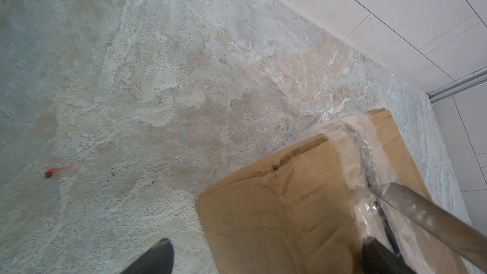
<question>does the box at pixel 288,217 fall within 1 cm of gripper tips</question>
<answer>No.</answer>
